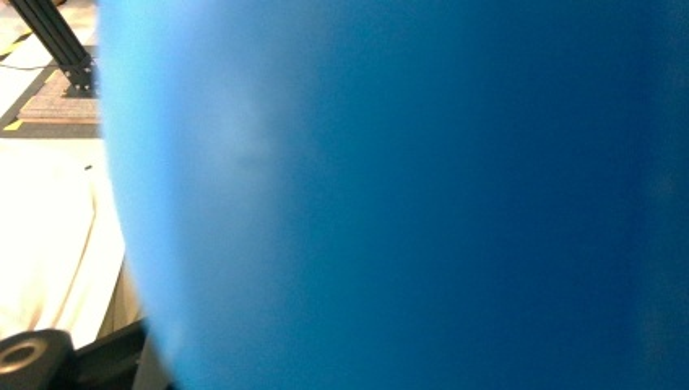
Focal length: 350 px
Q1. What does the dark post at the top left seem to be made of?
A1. It looks like black metal.

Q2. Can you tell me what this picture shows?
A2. A smooth, rounded blue object fills most of the view up close, with a pale surface, a black post and part of a dark gripper visible along the left side.

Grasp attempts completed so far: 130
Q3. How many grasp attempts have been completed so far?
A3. 130 grasp attempts

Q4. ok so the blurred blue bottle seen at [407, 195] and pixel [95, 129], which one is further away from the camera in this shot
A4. Pixel [95, 129]

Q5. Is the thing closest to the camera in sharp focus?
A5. No, it is very blurry because it is so close to the lens.

